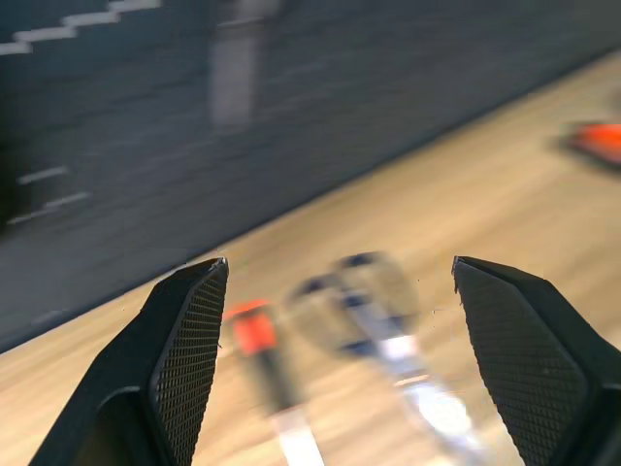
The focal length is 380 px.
<question>Measure how much further back point (400,232) is relative to point (184,135). No need to be exact.</question>
<answer>8 cm</answer>
<question>From where the camera stands, is point (310,448) or the screwdriver at (258,336) closer?</question>
<answer>point (310,448)</answer>
<question>For this image, determine the depth of point (554,341). No need to be exact.</question>
<answer>7 cm</answer>
<question>Using depth, how far is point (310,448) from the screwdriver at (258,336)? No need to be exact.</question>
<answer>10 cm</answer>
<question>Give me the direct distance from point (359,337) to point (554,341). No need to be exact.</question>
<answer>25 cm</answer>
<question>Is point (225,177) at less than 20 cm from the camera?</question>
<answer>no</answer>
<question>How far is point (400,232) away from point (147,86)? No need to be exact.</question>
<answer>25 cm</answer>
<question>Estimate the distance from the camera to point (147,86). No need to be exact.</question>
<answer>25 cm</answer>
